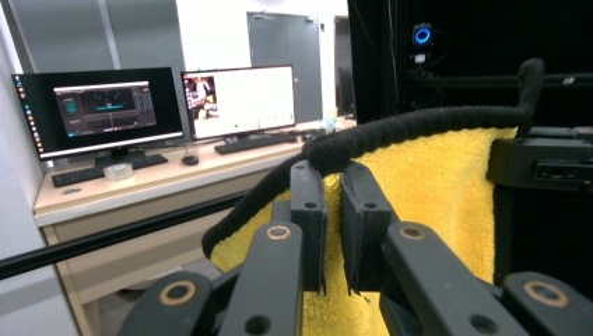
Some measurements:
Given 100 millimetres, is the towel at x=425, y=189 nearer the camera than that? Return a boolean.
False

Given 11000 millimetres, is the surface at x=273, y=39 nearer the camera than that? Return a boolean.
True

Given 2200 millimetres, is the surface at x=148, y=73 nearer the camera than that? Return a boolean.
True

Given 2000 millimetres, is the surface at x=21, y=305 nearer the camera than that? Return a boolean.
True

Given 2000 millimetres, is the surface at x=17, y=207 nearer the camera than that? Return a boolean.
True

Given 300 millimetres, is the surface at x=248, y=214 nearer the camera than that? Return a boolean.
True

